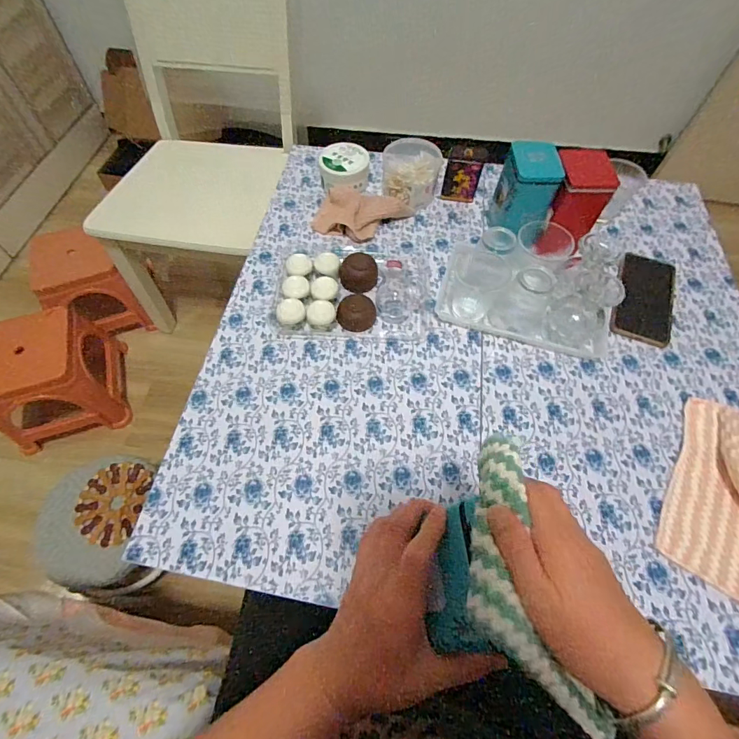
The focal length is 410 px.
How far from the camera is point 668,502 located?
1.711 feet

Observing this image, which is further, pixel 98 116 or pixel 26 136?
pixel 98 116

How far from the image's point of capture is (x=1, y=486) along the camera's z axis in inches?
43.94

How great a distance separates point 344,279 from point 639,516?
0.491 metres

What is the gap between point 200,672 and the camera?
0.501 metres

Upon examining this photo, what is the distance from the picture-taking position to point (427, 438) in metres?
0.543

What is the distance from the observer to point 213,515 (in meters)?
0.484

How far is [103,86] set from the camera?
1556 mm

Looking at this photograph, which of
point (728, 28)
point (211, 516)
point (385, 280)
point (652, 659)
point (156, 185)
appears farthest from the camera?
point (728, 28)

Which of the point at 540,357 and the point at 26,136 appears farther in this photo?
the point at 26,136

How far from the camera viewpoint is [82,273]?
44.13 inches

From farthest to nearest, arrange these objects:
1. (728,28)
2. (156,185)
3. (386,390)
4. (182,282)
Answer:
(728,28), (182,282), (156,185), (386,390)

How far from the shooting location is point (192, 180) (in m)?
1.049

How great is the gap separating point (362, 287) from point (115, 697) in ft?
1.931

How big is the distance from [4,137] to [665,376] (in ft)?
6.286

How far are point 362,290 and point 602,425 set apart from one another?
0.383 metres

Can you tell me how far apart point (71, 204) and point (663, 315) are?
1.896 m

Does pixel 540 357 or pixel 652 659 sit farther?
pixel 540 357

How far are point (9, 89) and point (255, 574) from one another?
176.5 cm

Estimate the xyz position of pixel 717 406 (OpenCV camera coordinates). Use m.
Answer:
(0.456, 0.046, 0.578)

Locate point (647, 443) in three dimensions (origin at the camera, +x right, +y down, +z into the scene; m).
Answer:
(0.353, 0.091, 0.557)

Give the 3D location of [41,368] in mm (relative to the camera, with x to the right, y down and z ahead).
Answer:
(-780, -5, 929)

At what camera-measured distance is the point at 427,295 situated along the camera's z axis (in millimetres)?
646
